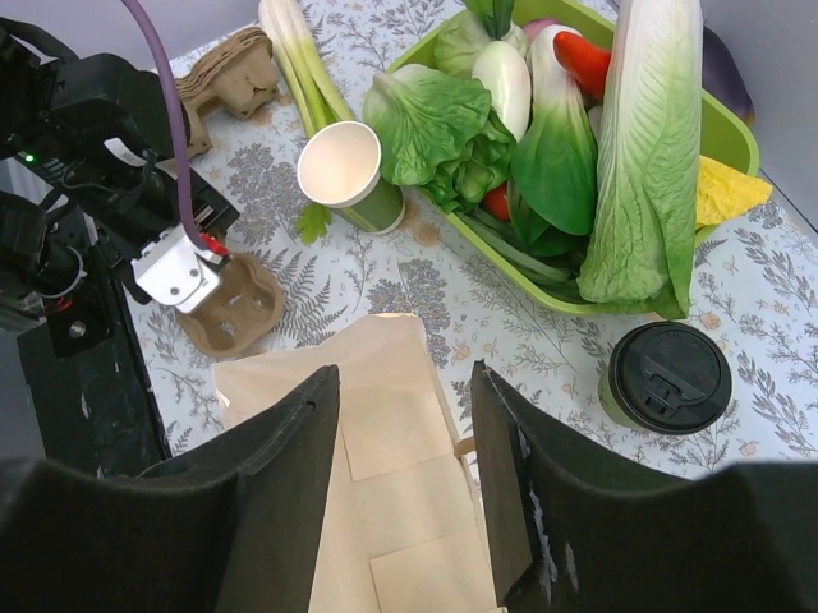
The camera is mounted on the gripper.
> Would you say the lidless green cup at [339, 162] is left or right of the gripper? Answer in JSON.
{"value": "left"}
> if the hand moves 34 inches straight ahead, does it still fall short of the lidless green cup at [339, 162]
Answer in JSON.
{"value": false}
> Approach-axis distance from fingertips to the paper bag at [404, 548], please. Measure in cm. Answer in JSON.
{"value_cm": 5}
